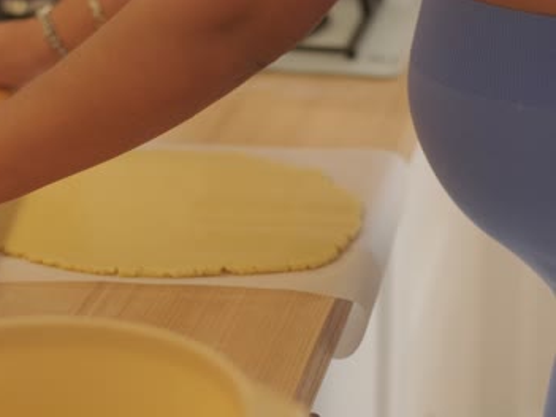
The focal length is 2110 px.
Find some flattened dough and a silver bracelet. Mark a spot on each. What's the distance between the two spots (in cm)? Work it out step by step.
Flattened dough: pixel (178, 218), depth ≈ 188.4 cm
Silver bracelet: pixel (51, 30), depth ≈ 208.4 cm
Gap in the image plane ≈ 22.3 cm
Depth gap = 208.4 - 188.4 = 20.0 cm
Straight-line distance = √(gap in the image plane² + depth gap²) = √(22.3² + 20.0²) = 30.0 cm
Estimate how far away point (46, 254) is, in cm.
182.2
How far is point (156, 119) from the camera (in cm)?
166.1
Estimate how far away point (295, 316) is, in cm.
171.2
